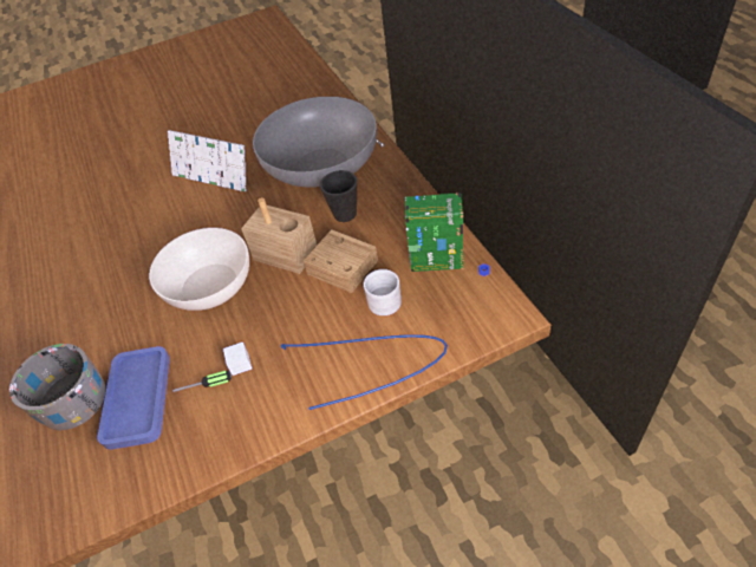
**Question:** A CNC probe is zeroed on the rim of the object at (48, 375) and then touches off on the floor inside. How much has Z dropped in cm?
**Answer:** 6

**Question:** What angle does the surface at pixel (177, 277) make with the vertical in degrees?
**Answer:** 47

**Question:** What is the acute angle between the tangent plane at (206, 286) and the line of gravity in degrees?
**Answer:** 90

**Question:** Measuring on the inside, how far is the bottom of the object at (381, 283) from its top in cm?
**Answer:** 4

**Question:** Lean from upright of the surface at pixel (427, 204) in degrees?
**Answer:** 90

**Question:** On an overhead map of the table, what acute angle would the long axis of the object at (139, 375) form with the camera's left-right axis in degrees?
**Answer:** 83

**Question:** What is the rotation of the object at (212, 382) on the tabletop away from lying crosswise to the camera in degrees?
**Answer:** 14

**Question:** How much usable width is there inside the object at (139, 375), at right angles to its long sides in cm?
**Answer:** 7

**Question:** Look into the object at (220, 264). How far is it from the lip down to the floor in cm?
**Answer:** 5

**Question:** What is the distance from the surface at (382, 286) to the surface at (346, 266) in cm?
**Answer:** 6

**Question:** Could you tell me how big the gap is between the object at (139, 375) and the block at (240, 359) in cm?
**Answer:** 9

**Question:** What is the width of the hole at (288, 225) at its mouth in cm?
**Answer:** 3

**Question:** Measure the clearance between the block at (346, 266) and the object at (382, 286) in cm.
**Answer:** 3

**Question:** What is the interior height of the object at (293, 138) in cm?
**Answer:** 7

